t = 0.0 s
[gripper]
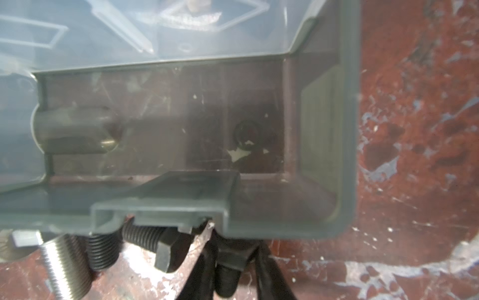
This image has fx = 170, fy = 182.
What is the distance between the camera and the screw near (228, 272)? 0.080 m
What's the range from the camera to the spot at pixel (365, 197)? 0.091 m
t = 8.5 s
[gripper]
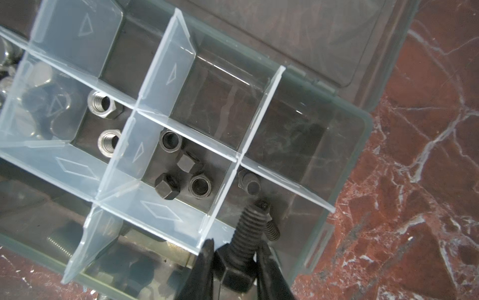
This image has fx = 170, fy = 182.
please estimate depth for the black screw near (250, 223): 0.082 m
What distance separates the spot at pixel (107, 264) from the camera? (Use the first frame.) 0.094 m
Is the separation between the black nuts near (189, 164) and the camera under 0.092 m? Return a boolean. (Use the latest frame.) False
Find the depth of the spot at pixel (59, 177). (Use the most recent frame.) 0.113 m
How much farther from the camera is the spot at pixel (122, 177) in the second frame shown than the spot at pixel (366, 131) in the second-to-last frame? 0.036 m
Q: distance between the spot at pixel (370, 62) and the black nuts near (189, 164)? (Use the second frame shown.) 0.191 m
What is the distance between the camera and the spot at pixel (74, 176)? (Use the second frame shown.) 0.123 m
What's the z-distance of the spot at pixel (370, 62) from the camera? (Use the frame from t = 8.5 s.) 0.160 m
